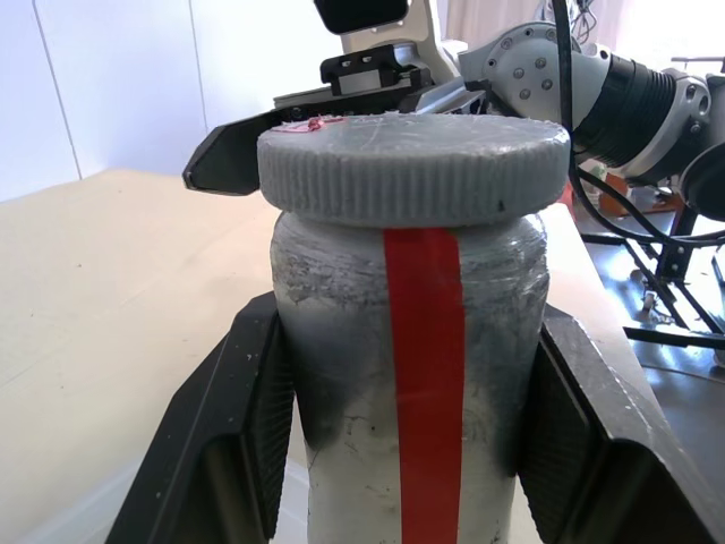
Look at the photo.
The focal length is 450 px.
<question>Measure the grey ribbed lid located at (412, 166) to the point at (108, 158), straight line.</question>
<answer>approx. 85.1 cm</answer>
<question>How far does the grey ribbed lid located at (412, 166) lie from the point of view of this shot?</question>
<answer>approx. 5.6 cm</answer>
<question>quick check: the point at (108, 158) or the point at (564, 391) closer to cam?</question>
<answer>the point at (564, 391)</answer>
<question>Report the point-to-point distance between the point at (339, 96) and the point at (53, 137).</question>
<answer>approx. 68.5 cm</answer>
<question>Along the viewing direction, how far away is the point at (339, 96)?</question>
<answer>approx. 18.8 cm</answer>
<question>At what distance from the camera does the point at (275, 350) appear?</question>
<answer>approx. 7.3 cm</answer>
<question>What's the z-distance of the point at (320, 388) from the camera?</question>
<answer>approx. 7.1 cm</answer>
